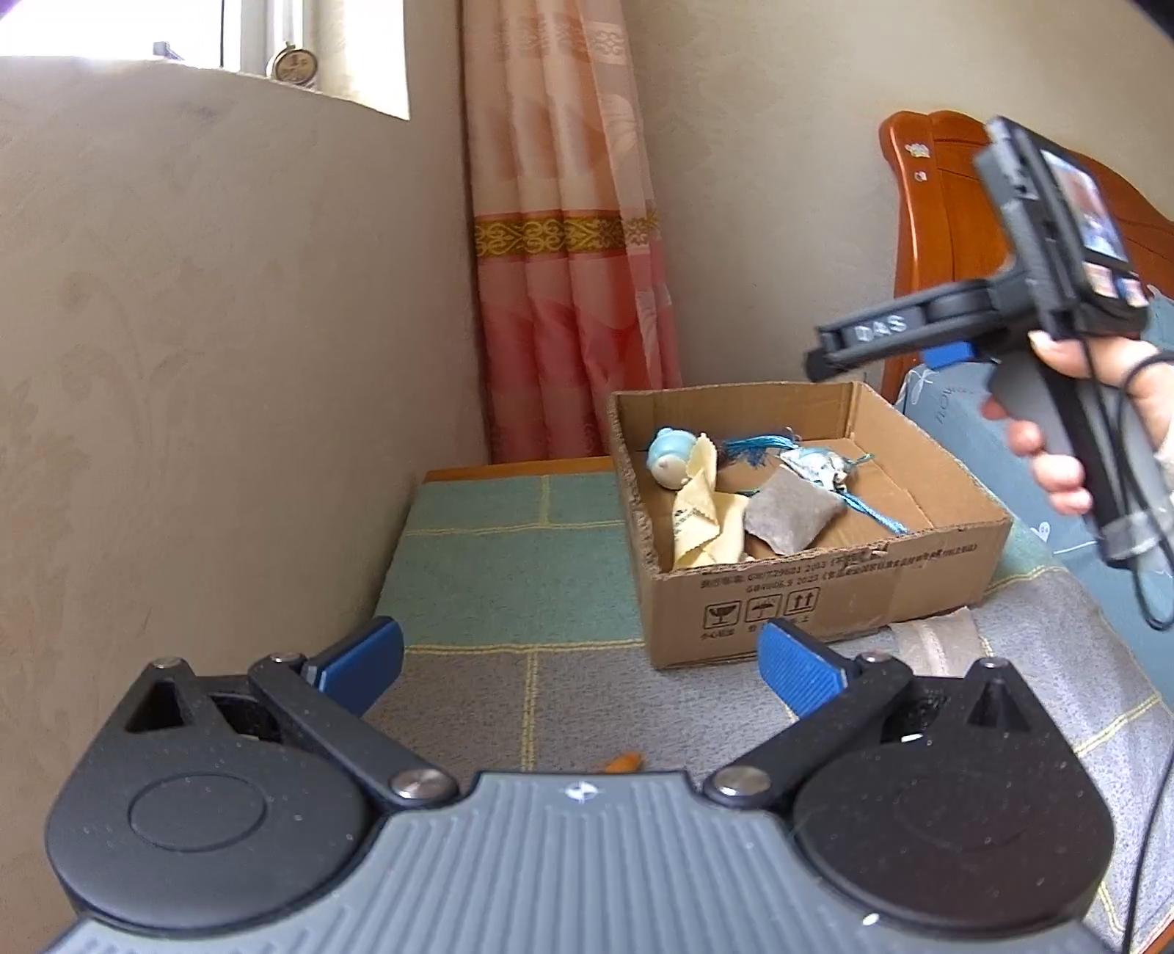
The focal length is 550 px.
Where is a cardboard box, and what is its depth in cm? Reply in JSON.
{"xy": [862, 577], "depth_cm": 28.0}
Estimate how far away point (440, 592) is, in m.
0.375
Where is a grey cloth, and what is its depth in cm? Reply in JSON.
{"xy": [789, 511], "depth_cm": 36.9}
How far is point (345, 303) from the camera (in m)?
0.352
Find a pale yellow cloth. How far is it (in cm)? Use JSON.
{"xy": [706, 518], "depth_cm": 37.2}
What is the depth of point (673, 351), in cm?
101.9
